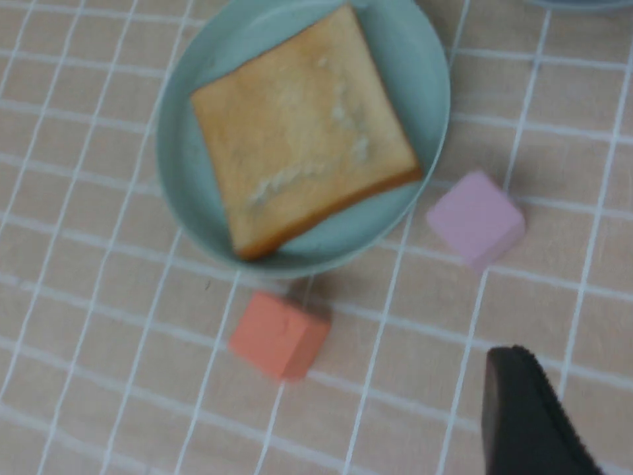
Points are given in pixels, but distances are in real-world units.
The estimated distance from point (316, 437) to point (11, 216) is 27.8 cm.
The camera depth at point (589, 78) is 32.5 cm.
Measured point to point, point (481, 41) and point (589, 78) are 6.6 cm apart.
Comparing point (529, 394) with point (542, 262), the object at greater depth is point (542, 262).
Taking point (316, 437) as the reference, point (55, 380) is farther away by 6.9 cm.
